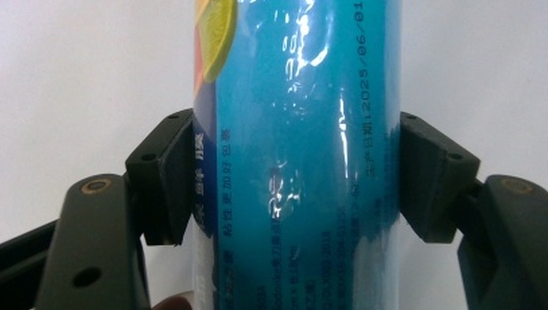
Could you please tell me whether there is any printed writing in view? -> Yes, there is printed writing in view.
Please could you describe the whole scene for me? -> A glossy blue cylindrical package with Chinese text and a printed date stands upright in the middle of the view, with part of a yellow-green fruit picture near its top left. Black gripper fingers are on either side of it. The background is a plain, pale surface.
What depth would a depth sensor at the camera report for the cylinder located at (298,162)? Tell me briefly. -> About 7.2 centimetres.
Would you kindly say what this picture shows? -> It shows a shiny blue cylindrical package held between two black gripper fingers.
